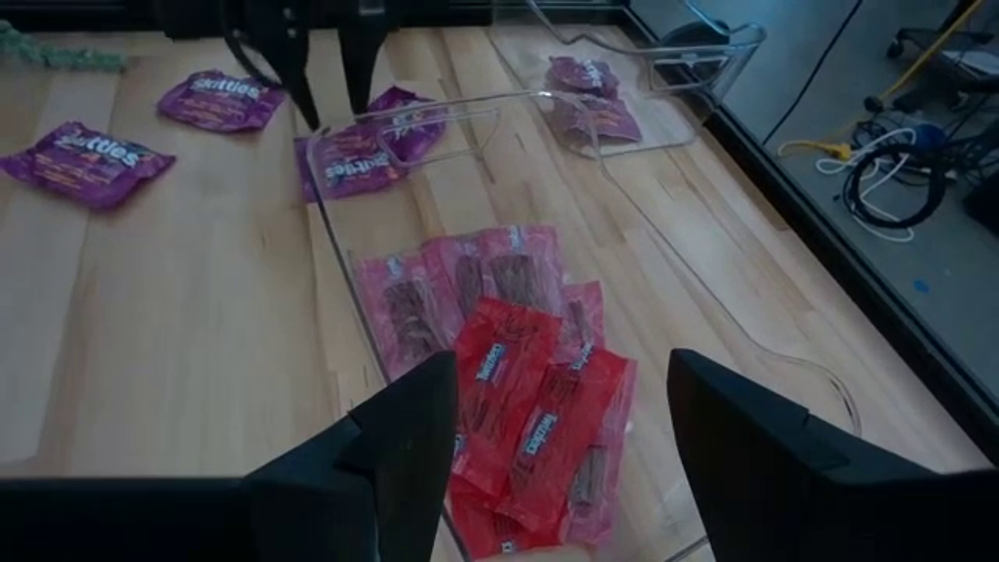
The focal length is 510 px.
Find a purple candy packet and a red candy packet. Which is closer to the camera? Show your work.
Purple candy packet: at (581, 77), depth ≈ 51.0 cm
Red candy packet: at (508, 337), depth ≈ 29.9 cm
Compare the depths: 29.9 < 51.0
Closer: red candy packet
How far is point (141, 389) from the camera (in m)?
0.27
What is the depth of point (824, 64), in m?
2.55
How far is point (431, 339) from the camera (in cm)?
30.9
